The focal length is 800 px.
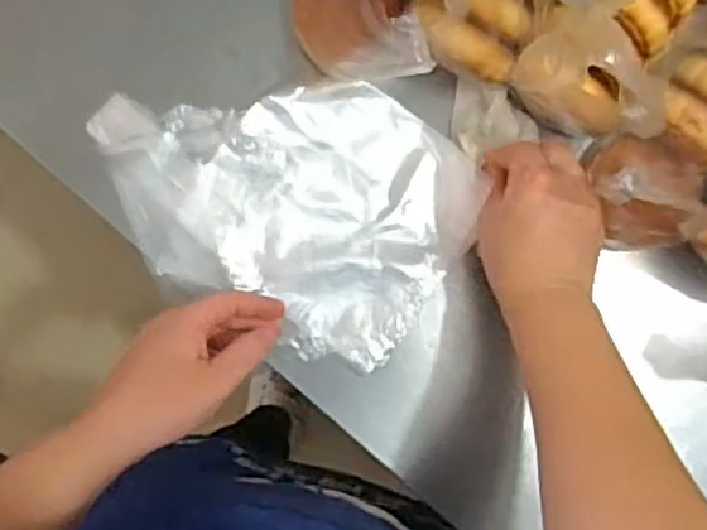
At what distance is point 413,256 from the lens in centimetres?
58.7

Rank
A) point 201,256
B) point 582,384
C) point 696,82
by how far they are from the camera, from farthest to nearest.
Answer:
point 201,256
point 696,82
point 582,384

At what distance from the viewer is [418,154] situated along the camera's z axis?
590 millimetres

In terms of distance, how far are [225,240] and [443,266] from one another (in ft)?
0.53

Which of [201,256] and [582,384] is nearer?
[582,384]

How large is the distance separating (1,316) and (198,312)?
103.3cm

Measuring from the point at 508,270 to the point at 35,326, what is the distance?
1.11m

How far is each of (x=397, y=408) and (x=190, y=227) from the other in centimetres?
20.1

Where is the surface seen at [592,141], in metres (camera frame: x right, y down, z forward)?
(0.167, -0.087, 0.571)

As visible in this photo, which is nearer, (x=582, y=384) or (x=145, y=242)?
(x=582, y=384)

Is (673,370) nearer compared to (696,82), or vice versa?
(696,82)

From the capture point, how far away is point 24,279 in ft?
4.59

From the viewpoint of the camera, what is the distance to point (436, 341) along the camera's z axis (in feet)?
1.95

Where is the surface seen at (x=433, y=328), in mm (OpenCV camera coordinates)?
(57, 45, 594)

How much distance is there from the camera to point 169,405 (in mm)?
459

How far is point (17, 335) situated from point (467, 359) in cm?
102.0

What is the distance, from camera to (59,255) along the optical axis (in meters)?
1.40

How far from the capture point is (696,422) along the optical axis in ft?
1.93

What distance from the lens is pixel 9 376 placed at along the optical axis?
1.38 metres

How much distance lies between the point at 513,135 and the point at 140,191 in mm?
278

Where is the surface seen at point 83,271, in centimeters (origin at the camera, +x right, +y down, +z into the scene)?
(-48.5, 1.2, 140.5)

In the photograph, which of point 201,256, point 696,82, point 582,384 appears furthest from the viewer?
point 201,256

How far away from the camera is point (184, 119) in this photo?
0.59 metres
